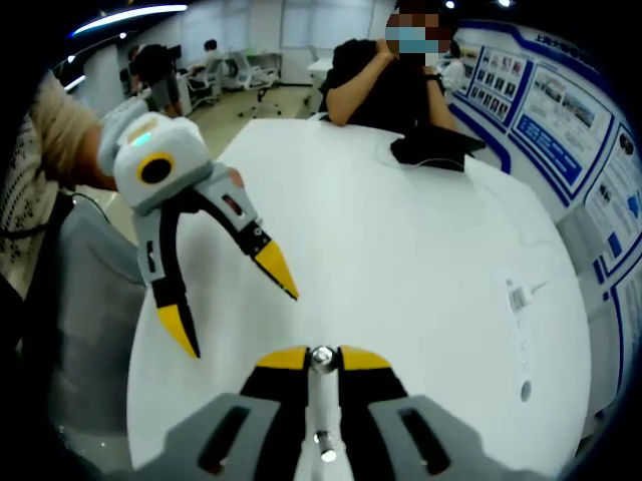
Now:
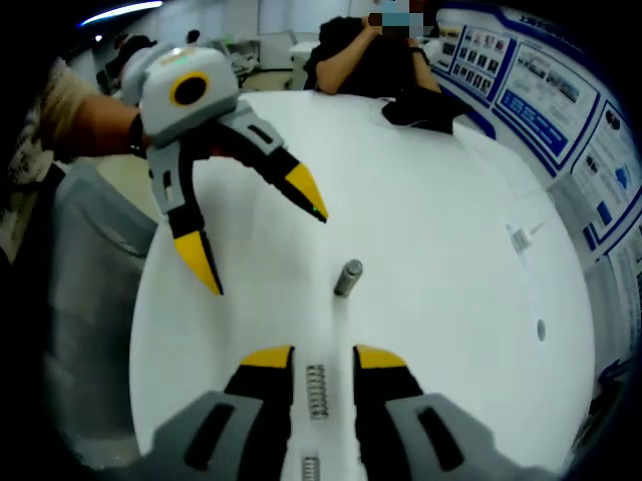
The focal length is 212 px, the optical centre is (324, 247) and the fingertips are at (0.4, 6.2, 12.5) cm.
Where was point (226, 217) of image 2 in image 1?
[216, 267]
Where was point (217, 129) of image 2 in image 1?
[193, 197]
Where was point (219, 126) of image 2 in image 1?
[195, 194]
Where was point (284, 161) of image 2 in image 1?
[255, 239]
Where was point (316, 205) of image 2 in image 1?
[286, 285]
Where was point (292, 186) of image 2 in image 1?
[261, 266]
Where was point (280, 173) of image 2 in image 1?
[252, 250]
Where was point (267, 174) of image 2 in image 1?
[242, 246]
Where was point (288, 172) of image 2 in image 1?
[258, 252]
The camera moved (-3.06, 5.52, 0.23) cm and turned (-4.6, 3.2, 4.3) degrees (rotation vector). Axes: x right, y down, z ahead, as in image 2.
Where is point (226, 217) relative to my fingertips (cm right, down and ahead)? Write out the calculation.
Same point in image 1: (216, 267)
Lens distortion: too large to triangulate
Depth ≈ 23.4 cm
Right of the camera ≈ -11.9 cm
Down from the camera ≈ -3.6 cm
Offset = (right, down, depth) - fingertips = (-11.9, -3.6, 23.4) - (0.4, 6.2, 12.5) = (-12.3, -9.8, 10.9) cm
If I closed now, would that point be between the fingertips? no
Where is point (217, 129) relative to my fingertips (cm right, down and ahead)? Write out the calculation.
Same point in image 1: (193, 197)
Lens distortion: too large to triangulate
Depth ≈ 13.8 cm
Right of the camera ≈ -8.8 cm
Down from the camera ≈ -9.7 cm
Offset = (right, down, depth) - fingertips = (-8.8, -9.7, 13.8) - (0.4, 6.2, 12.5) = (-9.2, -15.9, 1.3) cm
If I closed now, would that point be between the fingertips? no
